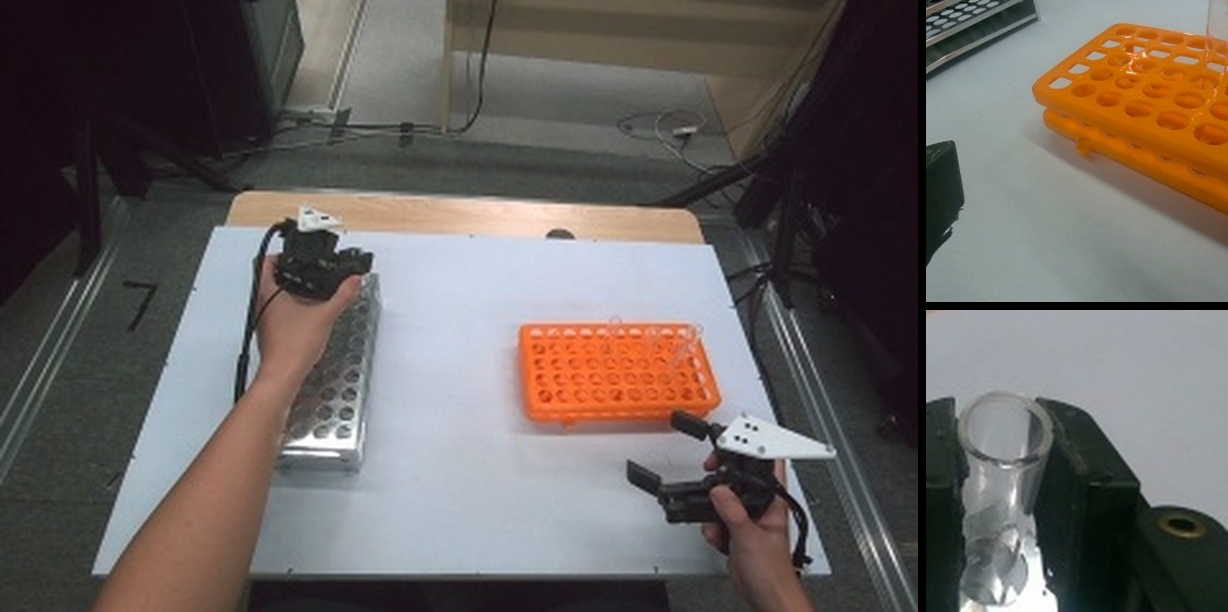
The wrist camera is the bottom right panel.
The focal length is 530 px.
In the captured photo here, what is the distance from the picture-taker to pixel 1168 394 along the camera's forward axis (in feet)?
0.949

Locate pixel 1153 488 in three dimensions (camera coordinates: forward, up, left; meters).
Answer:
(0.252, -0.012, -0.032)

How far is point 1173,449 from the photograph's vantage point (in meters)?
0.268

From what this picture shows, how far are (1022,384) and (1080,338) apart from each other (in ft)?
0.167

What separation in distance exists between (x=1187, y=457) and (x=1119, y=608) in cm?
19.1

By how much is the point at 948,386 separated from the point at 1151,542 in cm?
19.5

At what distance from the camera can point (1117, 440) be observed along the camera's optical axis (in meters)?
0.262

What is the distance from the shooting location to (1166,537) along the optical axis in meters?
0.076

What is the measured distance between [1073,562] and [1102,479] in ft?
0.045

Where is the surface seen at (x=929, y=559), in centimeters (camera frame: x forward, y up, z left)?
(8.0, -1.5, 2.3)

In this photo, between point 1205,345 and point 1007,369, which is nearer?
point 1007,369

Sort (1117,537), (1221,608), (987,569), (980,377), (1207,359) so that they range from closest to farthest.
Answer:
(1221,608) → (1117,537) → (987,569) → (980,377) → (1207,359)

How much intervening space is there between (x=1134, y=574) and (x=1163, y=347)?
0.246 m

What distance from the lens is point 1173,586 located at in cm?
6.7

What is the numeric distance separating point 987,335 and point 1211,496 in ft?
0.440

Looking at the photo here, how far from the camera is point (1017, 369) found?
0.270 m

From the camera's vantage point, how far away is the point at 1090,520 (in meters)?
0.083

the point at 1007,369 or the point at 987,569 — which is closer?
the point at 987,569

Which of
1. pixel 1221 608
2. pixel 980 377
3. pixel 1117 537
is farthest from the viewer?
pixel 980 377

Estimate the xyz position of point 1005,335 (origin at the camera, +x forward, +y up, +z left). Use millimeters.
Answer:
(281, 67, 38)

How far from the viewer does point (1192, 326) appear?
0.326m

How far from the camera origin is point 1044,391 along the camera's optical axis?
10.48 inches
